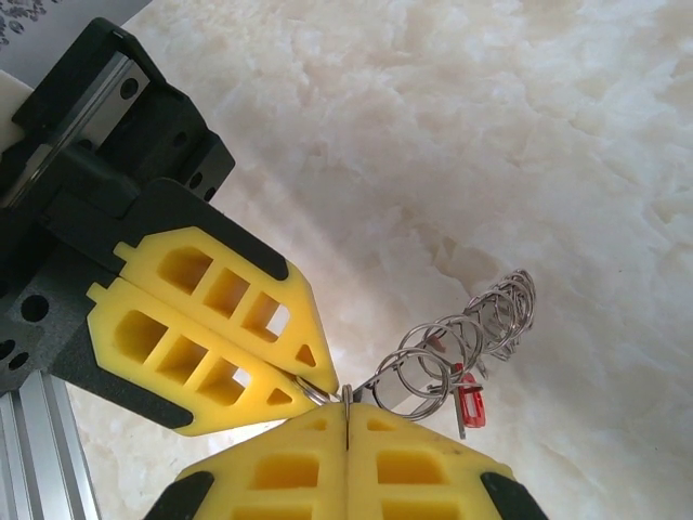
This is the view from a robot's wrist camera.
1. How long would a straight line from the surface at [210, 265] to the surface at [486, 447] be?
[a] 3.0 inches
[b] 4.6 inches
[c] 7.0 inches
[c]
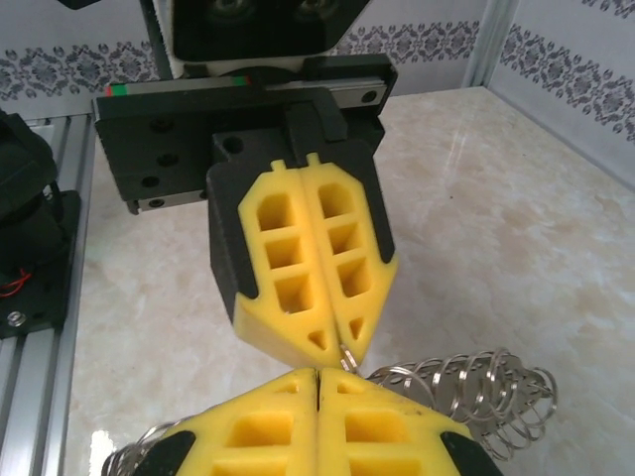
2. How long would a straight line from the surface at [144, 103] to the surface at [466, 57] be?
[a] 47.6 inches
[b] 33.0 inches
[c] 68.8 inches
[b]
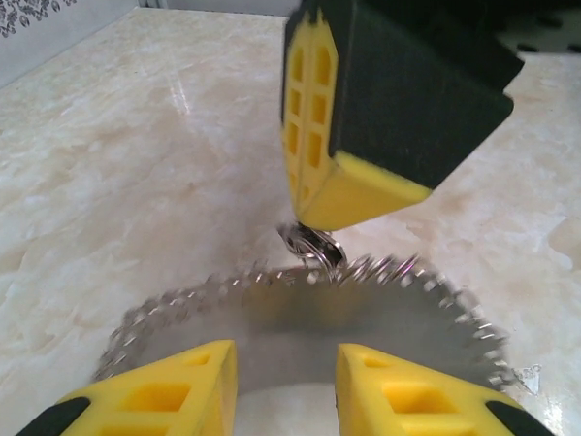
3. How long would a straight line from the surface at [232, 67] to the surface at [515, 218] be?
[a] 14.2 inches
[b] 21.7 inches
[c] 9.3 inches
[a]
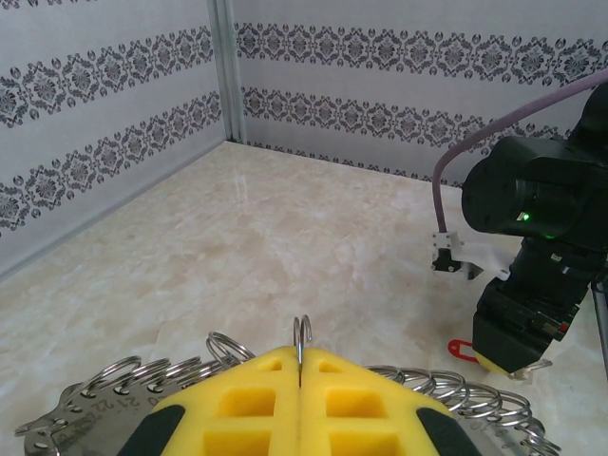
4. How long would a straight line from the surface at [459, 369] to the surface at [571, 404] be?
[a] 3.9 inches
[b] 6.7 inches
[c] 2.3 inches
[a]
